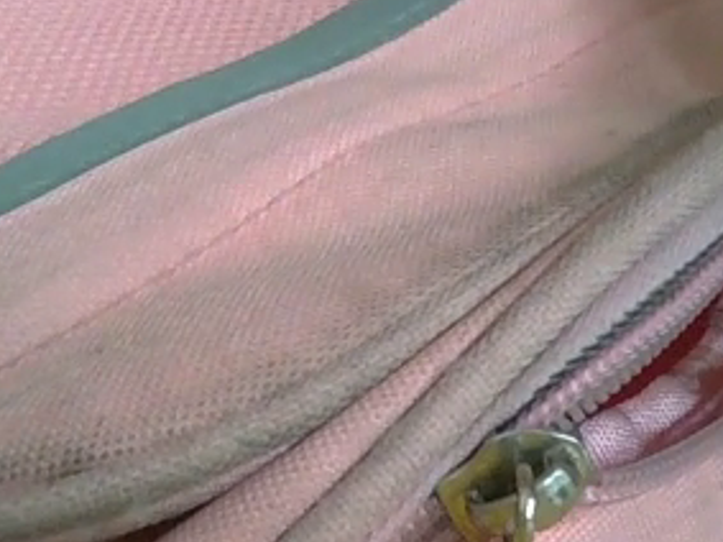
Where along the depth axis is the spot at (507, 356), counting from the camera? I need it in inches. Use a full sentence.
Looking through the camera, the spot at (507, 356) is about 4.0 inches away.

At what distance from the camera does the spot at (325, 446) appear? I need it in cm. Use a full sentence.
The spot at (325, 446) is at a depth of 9.8 centimeters.

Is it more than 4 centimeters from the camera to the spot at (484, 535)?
Yes

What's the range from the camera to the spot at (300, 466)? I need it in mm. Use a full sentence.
The spot at (300, 466) appears at a camera distance of 98 millimeters.

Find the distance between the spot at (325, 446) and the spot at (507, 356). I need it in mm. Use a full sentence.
The spot at (325, 446) and the spot at (507, 356) sit about 20 millimeters from each other.

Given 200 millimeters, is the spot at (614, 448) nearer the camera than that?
Yes

